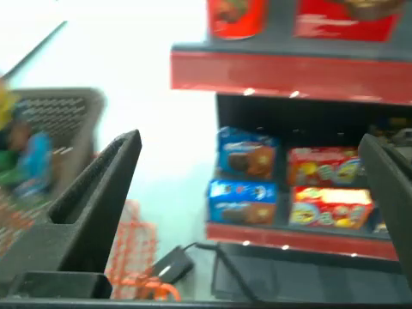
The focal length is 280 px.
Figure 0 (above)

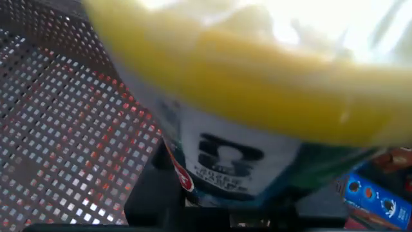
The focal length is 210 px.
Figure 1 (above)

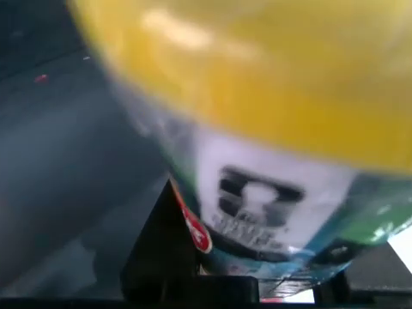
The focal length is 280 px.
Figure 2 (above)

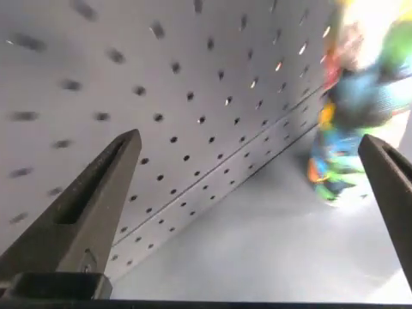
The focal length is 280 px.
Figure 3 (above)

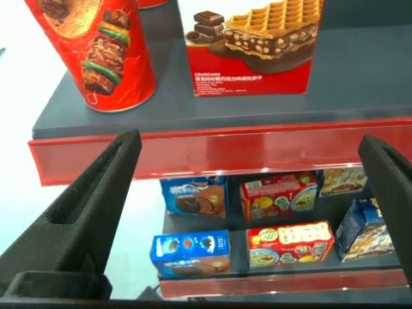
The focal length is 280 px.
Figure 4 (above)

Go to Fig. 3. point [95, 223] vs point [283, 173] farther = point [283, 173]
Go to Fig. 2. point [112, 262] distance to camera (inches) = 9.3
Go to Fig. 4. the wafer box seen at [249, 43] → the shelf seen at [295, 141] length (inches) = 3.0
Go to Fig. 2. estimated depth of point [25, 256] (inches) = 9.5
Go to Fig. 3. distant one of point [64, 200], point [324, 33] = point [324, 33]
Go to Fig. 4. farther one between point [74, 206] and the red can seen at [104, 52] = red can seen at [104, 52]
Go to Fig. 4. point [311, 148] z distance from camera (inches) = 8.1
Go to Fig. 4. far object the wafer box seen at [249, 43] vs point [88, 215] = wafer box seen at [249, 43]
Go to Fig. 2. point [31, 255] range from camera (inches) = 9.5
